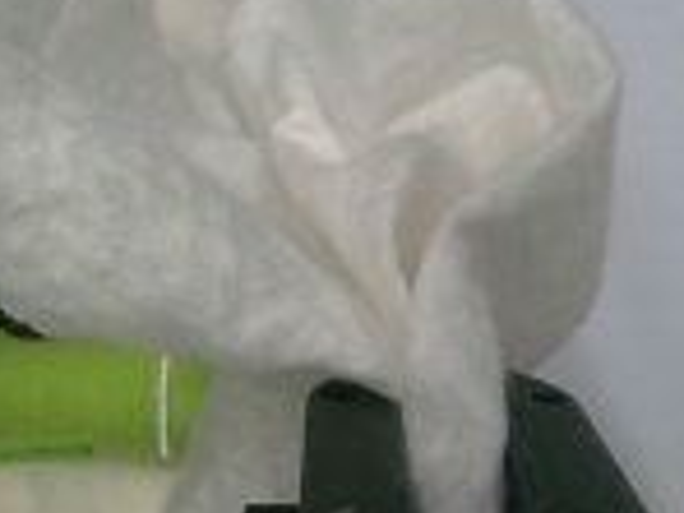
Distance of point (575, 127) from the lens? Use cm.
9.7 cm
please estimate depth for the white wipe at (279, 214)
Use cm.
10.1 cm
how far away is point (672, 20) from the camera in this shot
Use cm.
30.8 cm
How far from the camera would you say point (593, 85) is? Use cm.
9.8 cm
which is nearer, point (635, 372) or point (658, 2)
point (635, 372)
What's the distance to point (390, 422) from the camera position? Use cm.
9.2 cm
